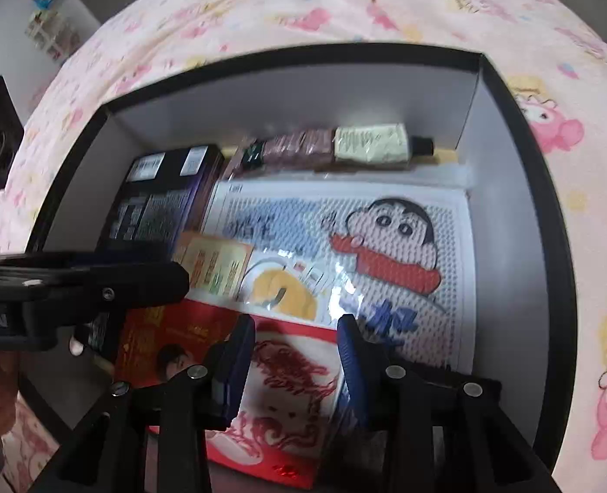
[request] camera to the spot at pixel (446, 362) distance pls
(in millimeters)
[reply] 104 mm.
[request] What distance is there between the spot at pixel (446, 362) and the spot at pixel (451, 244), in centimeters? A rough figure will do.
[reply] 6 cm.
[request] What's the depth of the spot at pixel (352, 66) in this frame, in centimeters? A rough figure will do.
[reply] 12 cm.
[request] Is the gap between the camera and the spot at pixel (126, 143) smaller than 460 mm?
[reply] Yes.
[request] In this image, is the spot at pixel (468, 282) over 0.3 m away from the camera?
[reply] No.
